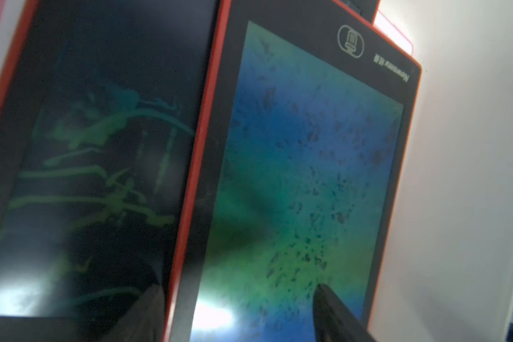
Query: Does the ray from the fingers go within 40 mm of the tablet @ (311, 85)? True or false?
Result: false
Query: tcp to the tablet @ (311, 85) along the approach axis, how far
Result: approx. 54 mm
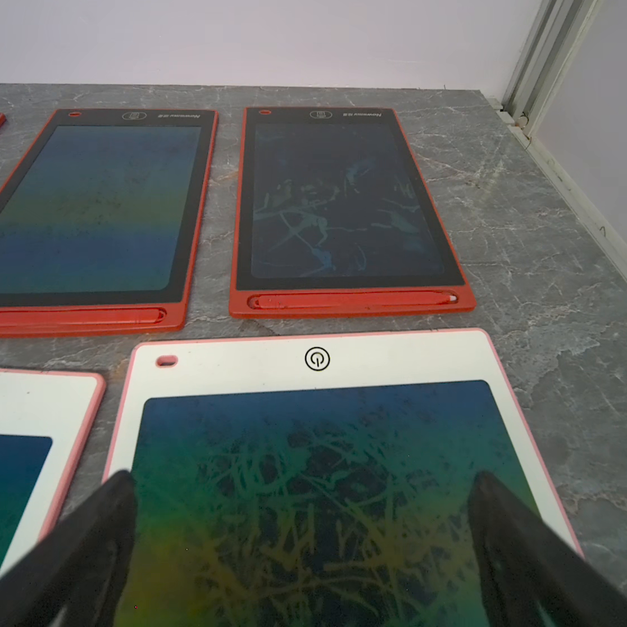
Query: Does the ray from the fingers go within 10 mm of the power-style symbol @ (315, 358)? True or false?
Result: false
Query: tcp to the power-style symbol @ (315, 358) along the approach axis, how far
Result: approx. 96 mm
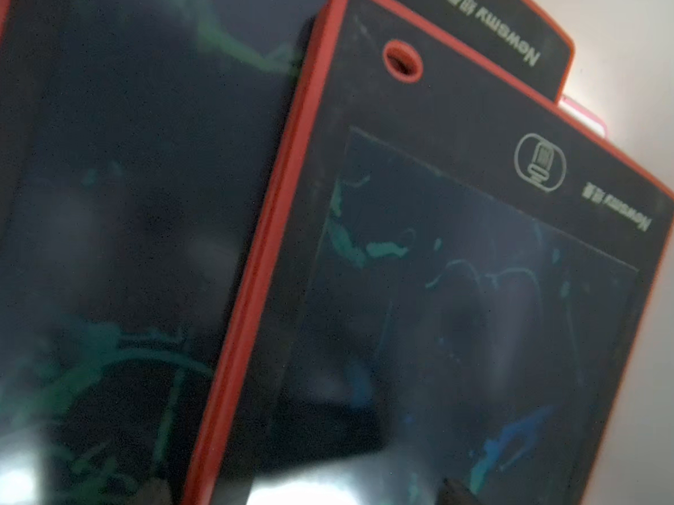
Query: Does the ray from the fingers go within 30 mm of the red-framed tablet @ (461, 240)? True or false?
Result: false
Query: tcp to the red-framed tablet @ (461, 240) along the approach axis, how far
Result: approx. 40 mm
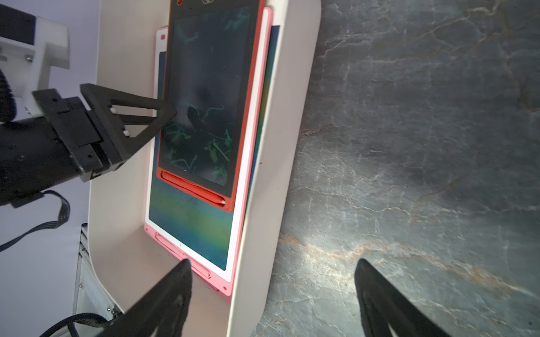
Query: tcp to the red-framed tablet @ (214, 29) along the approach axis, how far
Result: approx. 155 mm
